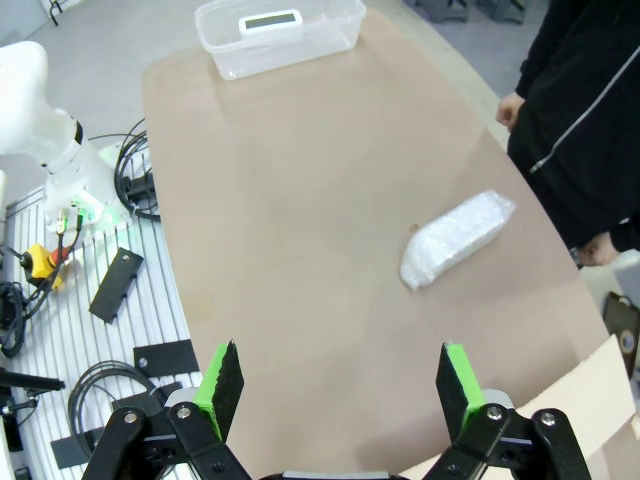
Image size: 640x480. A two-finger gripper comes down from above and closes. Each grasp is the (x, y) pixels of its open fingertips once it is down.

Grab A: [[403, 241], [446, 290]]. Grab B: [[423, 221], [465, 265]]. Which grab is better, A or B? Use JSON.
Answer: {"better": "B", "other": "off_balance"}

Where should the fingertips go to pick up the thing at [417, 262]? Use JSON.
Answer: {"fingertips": [[446, 207], [476, 258]]}

